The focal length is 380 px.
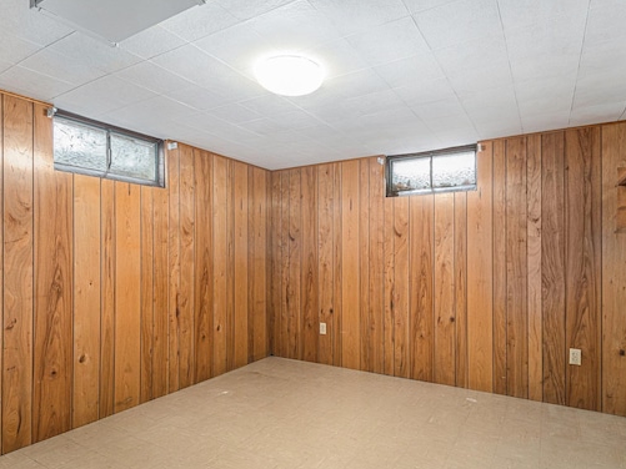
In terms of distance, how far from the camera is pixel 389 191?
384cm

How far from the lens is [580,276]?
2.89 m

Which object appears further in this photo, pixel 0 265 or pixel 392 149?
pixel 392 149

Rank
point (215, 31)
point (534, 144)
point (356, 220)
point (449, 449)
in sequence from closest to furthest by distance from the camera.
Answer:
point (215, 31)
point (449, 449)
point (534, 144)
point (356, 220)

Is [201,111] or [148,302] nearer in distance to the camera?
[201,111]

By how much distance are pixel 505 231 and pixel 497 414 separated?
1.45 meters

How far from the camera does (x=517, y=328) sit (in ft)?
10.2

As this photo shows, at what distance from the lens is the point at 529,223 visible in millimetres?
3093

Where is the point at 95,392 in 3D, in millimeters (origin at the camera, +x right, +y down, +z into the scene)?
(-1577, 1149, 2751)

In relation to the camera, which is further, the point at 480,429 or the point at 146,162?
the point at 146,162

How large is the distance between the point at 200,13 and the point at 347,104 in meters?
1.18

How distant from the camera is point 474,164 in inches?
134

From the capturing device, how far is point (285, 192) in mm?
4458

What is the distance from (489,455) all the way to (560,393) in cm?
115

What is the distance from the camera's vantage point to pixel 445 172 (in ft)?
11.7

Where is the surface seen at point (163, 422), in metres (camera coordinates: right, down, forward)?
(-1.08, 1.35, 2.71)

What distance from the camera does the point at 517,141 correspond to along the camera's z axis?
3159mm

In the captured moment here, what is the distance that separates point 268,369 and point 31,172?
2.68 meters

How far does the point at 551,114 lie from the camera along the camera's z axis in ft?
8.74

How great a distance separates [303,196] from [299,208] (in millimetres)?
148

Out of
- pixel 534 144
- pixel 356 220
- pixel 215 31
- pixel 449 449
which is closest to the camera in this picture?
pixel 215 31

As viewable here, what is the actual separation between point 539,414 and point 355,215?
2315 mm

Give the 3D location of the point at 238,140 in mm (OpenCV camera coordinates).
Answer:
(-655, -825, 3359)
